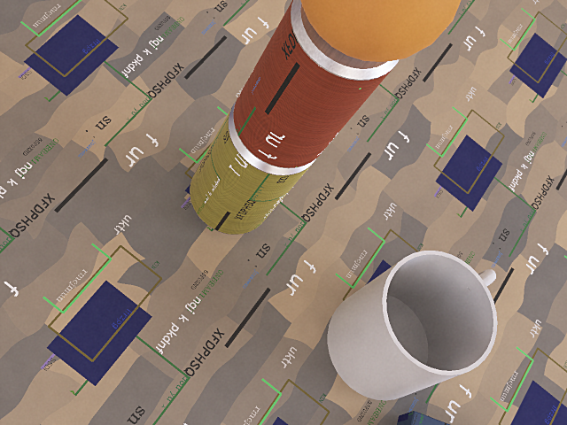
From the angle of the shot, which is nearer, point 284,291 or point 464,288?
point 464,288

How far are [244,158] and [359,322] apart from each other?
0.476 ft

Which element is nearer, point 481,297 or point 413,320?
point 481,297

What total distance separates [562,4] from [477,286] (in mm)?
413

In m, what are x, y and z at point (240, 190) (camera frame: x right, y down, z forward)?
(-0.030, -0.015, 0.573)

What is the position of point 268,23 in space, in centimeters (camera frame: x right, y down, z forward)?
(-1.3, -16.7, 73.4)

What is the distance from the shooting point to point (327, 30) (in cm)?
40.1

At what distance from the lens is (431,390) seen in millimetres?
653

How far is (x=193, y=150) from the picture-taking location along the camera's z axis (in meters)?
0.663

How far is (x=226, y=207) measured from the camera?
60.2cm

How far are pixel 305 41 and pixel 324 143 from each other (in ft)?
0.317

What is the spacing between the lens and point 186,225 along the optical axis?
638 mm

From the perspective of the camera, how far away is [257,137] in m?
0.516

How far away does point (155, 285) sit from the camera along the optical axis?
2.008 feet

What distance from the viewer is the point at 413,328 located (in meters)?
0.664

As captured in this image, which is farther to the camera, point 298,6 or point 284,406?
point 284,406

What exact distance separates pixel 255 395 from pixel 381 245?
0.167m
